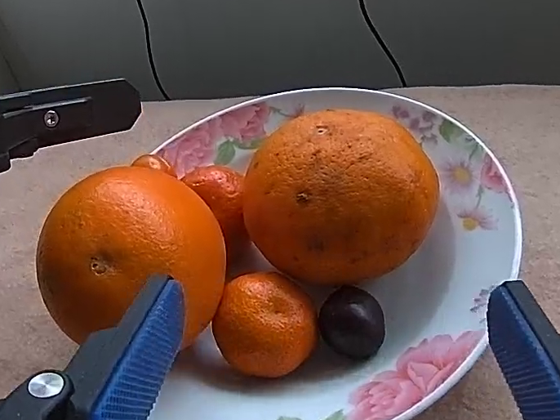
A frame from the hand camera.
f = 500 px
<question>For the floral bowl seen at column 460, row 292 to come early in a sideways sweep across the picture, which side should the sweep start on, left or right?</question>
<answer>right</answer>
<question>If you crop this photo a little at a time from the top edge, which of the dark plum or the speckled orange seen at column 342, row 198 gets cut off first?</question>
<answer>the speckled orange</answer>
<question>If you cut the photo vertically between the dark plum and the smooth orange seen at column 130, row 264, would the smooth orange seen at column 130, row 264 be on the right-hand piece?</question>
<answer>no</answer>
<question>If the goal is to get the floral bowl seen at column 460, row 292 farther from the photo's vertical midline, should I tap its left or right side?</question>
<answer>left</answer>
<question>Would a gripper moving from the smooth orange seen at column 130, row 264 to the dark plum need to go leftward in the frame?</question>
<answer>no</answer>
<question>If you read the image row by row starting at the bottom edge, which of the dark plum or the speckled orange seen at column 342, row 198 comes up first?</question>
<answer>the dark plum</answer>
